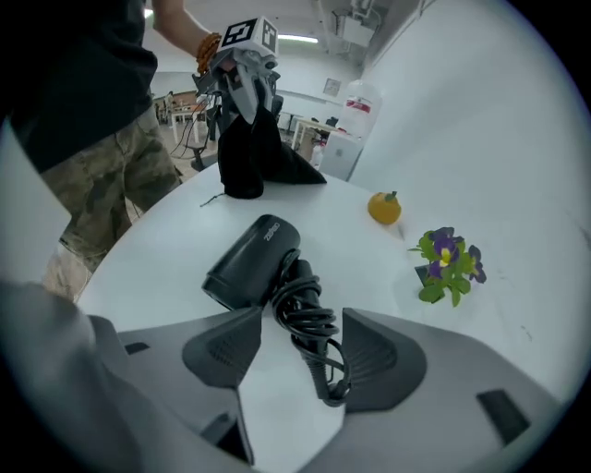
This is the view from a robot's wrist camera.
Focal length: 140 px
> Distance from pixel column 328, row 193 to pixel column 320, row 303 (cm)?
31.2 cm
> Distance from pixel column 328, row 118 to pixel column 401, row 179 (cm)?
482.5 cm
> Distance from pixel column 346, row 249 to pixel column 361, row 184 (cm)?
74.3 cm
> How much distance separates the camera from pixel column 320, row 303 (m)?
0.189 m
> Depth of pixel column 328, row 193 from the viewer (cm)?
39.8 cm
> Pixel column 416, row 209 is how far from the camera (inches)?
12.8 in
